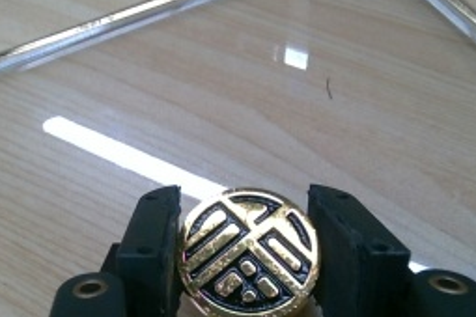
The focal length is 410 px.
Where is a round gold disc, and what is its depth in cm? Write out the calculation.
Location: (249, 252)
Opposite edges: (180, 257), (320, 257)
Size in pixels = 320 - 180 = 140 px
Actual size: about 2.7 cm
Depth = focal length * actual size / size in pixels = 410 * 2.7 / 140 = 7.9 cm
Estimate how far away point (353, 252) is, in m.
0.071
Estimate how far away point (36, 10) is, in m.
0.182
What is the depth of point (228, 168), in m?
0.135
